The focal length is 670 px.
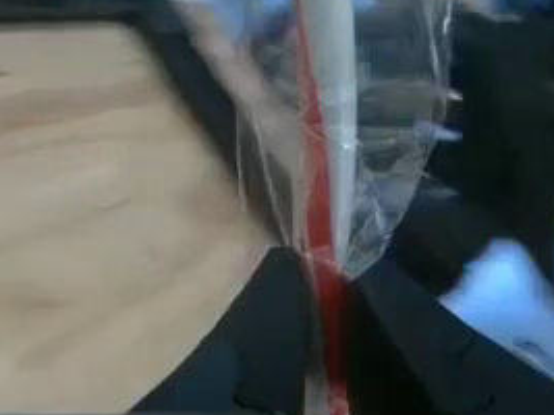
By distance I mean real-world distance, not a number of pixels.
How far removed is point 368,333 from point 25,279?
38.6 cm

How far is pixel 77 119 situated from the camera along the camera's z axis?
54.4cm

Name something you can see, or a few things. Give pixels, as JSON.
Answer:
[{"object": "thin clear-wrapped stick", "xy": [314, 28]}]

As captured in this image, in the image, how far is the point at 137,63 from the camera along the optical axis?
0.659m

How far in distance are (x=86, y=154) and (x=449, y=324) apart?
48.6cm

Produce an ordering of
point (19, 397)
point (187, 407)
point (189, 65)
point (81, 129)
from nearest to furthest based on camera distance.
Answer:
point (187, 407) < point (19, 397) < point (81, 129) < point (189, 65)

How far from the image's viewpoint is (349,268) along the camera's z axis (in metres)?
0.096

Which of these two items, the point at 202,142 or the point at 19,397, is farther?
the point at 202,142

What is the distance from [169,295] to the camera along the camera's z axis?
0.518 meters

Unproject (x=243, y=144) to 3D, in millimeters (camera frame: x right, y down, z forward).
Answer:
(-35, -66, 698)

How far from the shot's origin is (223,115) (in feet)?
2.278

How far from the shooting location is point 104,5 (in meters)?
0.639

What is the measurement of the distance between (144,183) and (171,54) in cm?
18.3

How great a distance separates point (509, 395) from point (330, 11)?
0.184 feet

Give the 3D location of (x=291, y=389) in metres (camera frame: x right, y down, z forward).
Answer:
(0.001, 0.017, 0.063)

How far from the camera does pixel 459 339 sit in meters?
0.074

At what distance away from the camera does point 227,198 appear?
2.136 ft

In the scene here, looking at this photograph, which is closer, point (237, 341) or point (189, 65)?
point (237, 341)
